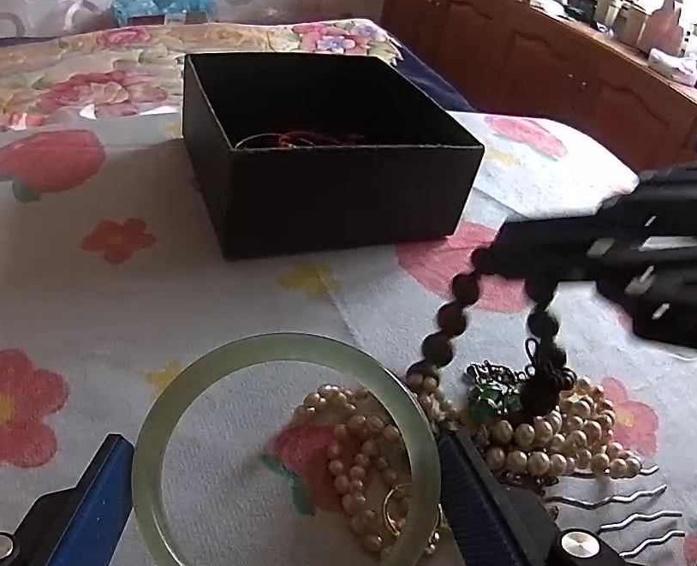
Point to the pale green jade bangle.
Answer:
(283, 480)

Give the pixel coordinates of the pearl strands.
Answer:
[356,503]

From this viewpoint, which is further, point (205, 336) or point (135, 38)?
point (135, 38)

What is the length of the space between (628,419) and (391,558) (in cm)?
16.1

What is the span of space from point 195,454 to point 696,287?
16.5cm

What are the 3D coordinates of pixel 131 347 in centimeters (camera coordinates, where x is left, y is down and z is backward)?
(8.3, 2.4, -18.9)

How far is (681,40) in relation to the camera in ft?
4.212

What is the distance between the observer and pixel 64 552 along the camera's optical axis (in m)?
0.067

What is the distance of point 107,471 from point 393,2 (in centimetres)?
239.4

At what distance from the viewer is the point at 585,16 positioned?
1.573 m

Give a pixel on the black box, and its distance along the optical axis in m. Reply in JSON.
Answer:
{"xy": [332, 151], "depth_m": 0.215}

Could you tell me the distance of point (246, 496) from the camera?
15.6 centimetres

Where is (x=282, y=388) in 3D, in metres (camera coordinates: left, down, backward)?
(0.024, 0.039, -0.191)

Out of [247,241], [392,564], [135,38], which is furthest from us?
[135,38]

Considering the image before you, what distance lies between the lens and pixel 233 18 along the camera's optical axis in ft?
6.290

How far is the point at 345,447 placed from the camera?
6.84 inches

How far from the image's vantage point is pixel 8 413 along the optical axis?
15.4cm

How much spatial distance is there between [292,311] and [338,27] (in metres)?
1.372

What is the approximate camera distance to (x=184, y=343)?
0.196m

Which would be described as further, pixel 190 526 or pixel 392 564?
pixel 190 526
